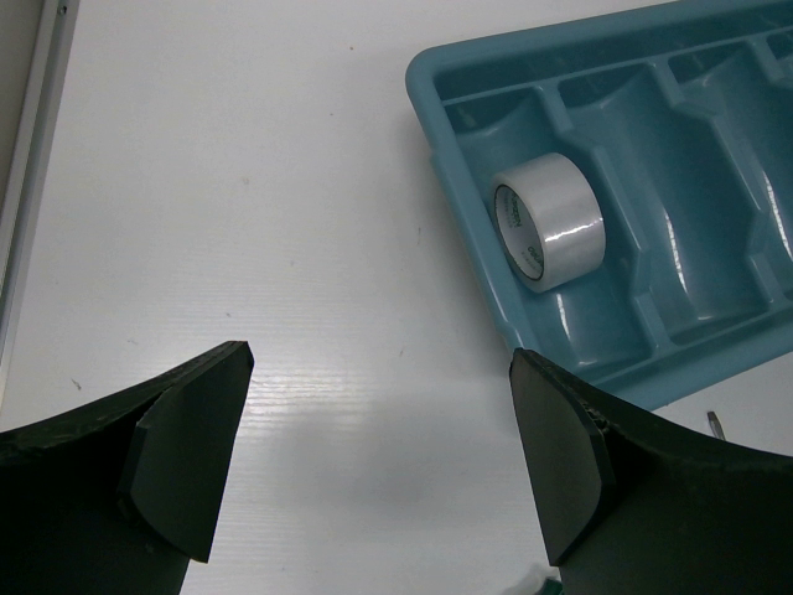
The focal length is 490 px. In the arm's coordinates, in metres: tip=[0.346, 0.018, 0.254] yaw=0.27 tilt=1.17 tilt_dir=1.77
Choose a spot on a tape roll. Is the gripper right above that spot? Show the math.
Tape roll: pixel (549, 220)
Spot straight below the gripper: (338, 408)
Gap right in the picture ≈ 0.135 m
Gap up in the picture ≈ 0.124 m
Picture right, in the arm's axes = (cos(yaw), sin(yaw)) = (cos(0.27), sin(0.27)) = (0.964, 0.267)
Picture up, in the arm's axes = (-sin(yaw), cos(yaw)) = (-0.267, 0.964)
Move = gap right · picture right + gap up · picture up = 0.135 · (0.964, 0.267) + 0.124 · (-0.267, 0.964) = (0.097, 0.156) m
Target = tip + move = (0.346, 0.018) + (0.097, 0.156) = (0.443, 0.174) m
Distance to move = √(0.097² + 0.156²) = 0.184 m
Lined up (within 0.02 m)? 0.184 ≥ 0.02, so no
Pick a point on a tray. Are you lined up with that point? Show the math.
Tray: pixel (667, 98)
Spot straight below the gripper: (338, 408)
Gap right in the picture ≈ 0.285 m
Gap up in the picture ≈ 0.280 m
Picture right, in the arm's axes = (cos(yaw), sin(yaw)) = (cos(0.27), sin(0.27)) = (0.964, 0.267)
Picture up, in the arm's axes = (-sin(yaw), cos(yaw)) = (-0.267, 0.964)
Move = gap right · picture right + gap up · picture up = 0.285 · (0.964, 0.267) + 0.280 · (-0.267, 0.964) = (0.200, 0.346) m
Target = tip + move = (0.346, 0.018) + (0.200, 0.346) = (0.546, 0.364) m
Distance to move = √(0.200² + 0.346²) = 0.400 m
Lined up (within 0.02 m)? 0.400 ≥ 0.02, so no
